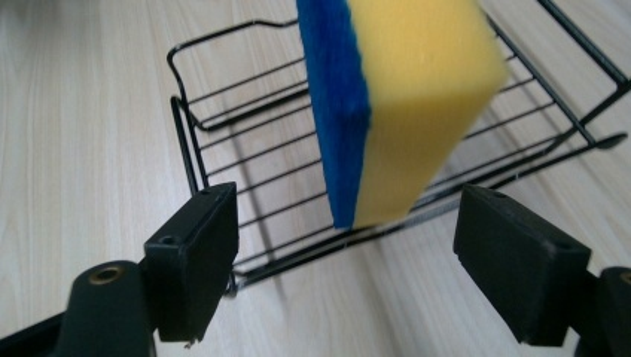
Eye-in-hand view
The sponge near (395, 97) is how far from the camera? 2.3 inches.
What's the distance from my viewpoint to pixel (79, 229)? 8.5 inches.
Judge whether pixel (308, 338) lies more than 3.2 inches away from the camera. Yes.
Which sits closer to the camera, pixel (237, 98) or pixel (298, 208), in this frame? Pixel (298, 208).
